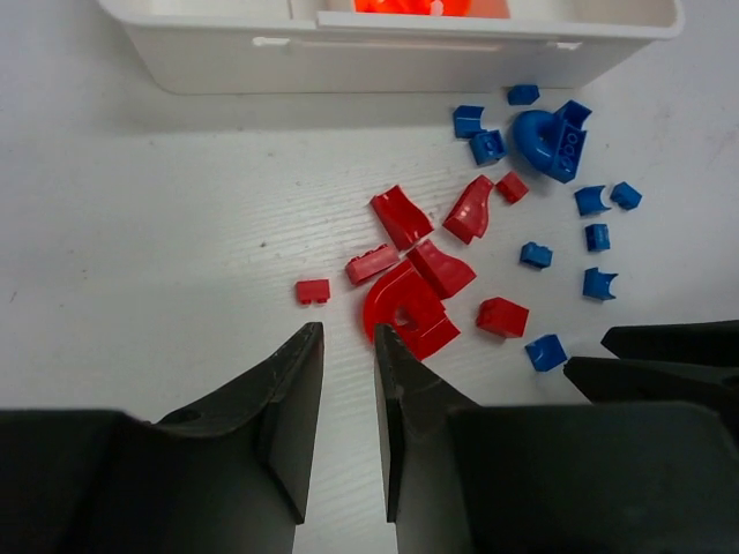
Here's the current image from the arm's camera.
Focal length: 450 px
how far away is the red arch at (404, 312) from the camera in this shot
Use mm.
Approximately 228 millimetres.

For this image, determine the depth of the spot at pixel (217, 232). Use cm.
Approximately 22 centimetres.

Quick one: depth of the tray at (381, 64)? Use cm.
Approximately 22 centimetres.

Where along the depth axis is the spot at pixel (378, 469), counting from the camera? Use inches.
Approximately 9 inches.

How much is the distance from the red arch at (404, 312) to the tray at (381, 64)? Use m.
Approximately 0.12 metres.

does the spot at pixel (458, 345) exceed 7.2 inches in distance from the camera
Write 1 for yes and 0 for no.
1

